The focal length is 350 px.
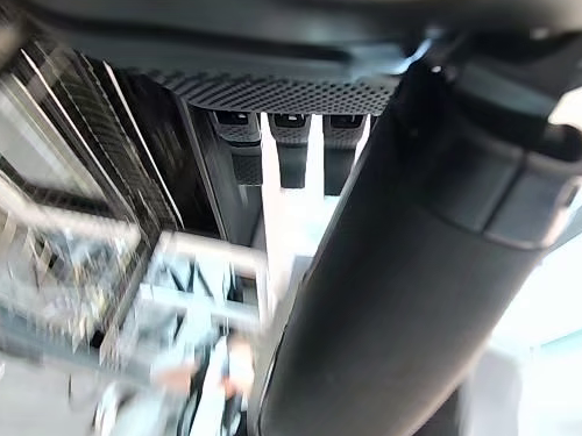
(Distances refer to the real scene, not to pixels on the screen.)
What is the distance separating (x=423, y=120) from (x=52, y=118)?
690mm

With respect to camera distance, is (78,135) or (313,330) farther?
(78,135)

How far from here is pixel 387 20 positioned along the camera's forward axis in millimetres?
43

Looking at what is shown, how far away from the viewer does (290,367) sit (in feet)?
0.23

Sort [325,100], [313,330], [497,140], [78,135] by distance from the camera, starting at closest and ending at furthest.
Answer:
[497,140] < [313,330] < [325,100] < [78,135]

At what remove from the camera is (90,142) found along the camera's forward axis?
0.63m

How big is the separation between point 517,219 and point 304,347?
1.64 inches

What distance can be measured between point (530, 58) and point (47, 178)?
0.90 m

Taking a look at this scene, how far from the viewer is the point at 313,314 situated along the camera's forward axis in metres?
0.06

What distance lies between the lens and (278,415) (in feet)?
0.26

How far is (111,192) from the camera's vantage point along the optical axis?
767 millimetres

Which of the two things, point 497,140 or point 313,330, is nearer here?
point 497,140

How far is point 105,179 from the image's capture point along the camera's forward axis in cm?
72.7

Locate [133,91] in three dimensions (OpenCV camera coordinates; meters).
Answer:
(-0.223, -0.182, 0.517)

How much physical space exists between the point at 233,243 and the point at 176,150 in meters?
0.31

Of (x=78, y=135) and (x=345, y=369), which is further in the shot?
(x=78, y=135)

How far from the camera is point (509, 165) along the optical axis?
4.1 cm

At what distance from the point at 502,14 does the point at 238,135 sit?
0.11 meters

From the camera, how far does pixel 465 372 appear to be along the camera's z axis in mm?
61

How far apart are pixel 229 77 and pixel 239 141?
0.251 ft

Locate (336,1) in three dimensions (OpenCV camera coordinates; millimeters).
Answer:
(6, -26, 41)

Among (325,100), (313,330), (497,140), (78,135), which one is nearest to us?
(497,140)

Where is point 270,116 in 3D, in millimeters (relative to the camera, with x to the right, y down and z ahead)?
(-8, -40, 136)
